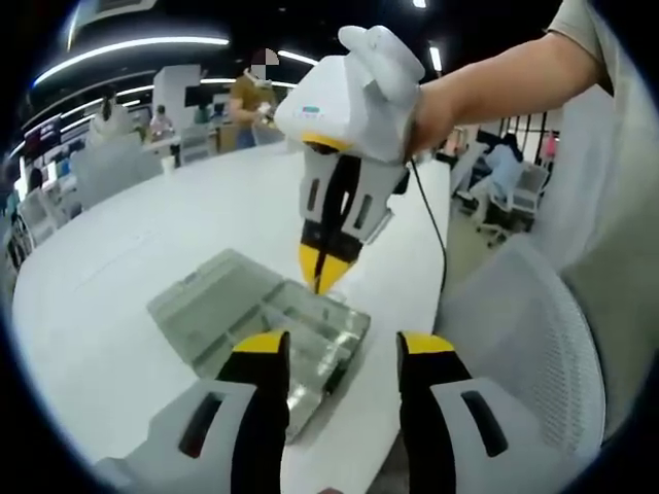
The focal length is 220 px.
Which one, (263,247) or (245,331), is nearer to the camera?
(245,331)

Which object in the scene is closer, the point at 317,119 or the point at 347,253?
the point at 317,119

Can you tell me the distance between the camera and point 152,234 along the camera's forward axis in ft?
1.24

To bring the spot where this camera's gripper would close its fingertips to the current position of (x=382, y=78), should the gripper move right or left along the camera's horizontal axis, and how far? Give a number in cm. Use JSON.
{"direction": "right", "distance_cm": 2.3}

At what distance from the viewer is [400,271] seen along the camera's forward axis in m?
0.37

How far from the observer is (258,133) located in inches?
51.58

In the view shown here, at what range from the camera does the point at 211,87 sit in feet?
8.39

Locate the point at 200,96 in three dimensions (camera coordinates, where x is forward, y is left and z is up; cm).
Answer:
(244.1, 225.9, 234.6)

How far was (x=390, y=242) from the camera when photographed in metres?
0.45

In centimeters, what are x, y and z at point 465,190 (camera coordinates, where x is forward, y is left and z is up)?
(289.0, -194.5, 75.5)

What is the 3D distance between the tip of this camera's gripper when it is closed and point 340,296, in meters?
0.19

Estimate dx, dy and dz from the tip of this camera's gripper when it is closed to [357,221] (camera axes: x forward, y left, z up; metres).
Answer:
(0.041, -0.017, 0.064)

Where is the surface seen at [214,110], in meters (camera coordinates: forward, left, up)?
(2.946, 2.227, 2.322)

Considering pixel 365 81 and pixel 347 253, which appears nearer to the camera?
pixel 365 81

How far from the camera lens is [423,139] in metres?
0.15

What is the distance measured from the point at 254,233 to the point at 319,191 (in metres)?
0.30

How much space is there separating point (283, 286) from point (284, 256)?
12.0cm

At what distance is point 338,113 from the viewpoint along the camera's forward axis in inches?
3.46

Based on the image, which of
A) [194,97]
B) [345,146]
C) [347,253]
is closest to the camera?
[345,146]

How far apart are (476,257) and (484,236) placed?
674mm

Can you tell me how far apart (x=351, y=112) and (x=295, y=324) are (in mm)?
193

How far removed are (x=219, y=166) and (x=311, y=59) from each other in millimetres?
4376

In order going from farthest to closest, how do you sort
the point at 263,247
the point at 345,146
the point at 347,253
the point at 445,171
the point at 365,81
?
the point at 445,171
the point at 263,247
the point at 347,253
the point at 345,146
the point at 365,81

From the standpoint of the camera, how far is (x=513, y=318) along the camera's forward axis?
0.572 ft

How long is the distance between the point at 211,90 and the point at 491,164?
177.44 inches

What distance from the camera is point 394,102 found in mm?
91

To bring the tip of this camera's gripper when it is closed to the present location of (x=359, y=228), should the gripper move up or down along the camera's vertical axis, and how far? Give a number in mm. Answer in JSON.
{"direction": "up", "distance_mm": 59}
